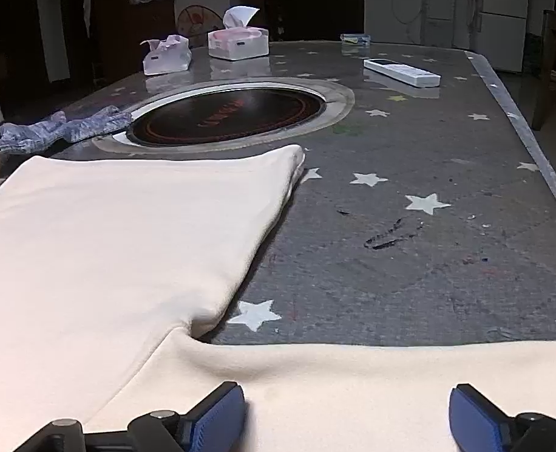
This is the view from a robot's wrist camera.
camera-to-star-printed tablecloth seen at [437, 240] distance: 25.2 centimetres
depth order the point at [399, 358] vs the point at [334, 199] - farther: the point at [334, 199]
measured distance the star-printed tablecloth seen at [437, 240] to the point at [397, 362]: 10.7 centimetres
